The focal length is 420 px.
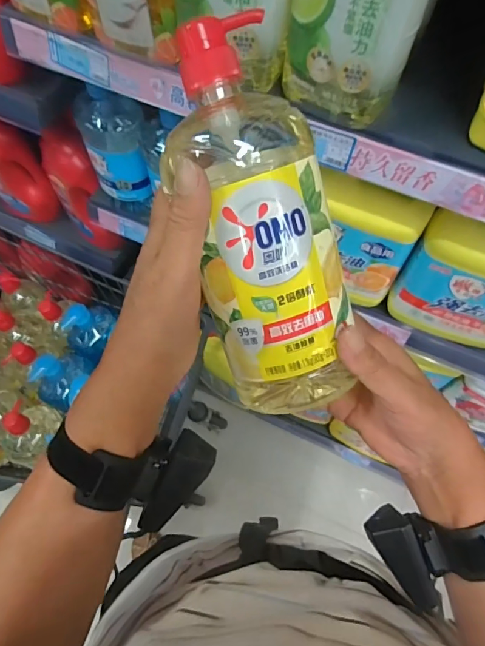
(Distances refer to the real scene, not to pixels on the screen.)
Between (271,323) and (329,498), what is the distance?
111.8 cm

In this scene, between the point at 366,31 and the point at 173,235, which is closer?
the point at 173,235

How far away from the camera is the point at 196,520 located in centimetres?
122.1

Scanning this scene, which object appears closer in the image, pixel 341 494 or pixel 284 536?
pixel 284 536

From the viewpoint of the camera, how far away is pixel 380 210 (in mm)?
513

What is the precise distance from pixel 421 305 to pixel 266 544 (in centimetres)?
40.0

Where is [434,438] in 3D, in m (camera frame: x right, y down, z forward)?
(0.132, 0.080, 0.293)

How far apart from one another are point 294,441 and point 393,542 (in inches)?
39.86

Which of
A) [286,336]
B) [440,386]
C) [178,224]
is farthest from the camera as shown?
[440,386]

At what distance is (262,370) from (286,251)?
83 millimetres

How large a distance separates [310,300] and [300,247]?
35 millimetres

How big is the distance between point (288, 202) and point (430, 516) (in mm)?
251

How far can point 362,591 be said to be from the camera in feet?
1.027

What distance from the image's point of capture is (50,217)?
985 mm

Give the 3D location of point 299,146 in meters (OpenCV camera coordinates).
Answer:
(0.036, -0.112, 0.269)

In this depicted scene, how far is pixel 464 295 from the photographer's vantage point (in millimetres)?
550

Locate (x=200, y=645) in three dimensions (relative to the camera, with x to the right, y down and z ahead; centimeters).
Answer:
(-2.2, 16.8, 22.0)

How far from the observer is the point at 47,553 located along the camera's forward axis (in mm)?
248

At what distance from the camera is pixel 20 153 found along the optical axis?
85.2 centimetres

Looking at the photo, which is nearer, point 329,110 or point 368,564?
point 368,564

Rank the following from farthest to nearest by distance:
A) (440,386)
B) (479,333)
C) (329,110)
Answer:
(440,386) → (479,333) → (329,110)

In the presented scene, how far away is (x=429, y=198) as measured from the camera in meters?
0.436

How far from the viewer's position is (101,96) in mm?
616
